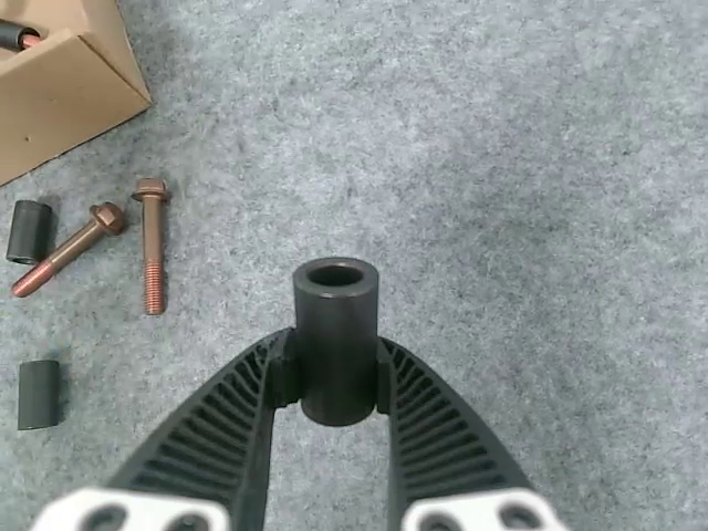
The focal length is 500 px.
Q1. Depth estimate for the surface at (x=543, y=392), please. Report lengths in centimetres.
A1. It's roughly 23.6 cm from the lens.

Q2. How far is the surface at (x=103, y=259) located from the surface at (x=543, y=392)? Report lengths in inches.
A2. About 9.7 in, straight-line.

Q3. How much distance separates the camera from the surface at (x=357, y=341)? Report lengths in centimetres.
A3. 11.8 cm or so.

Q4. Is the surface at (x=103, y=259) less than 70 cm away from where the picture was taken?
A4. Yes

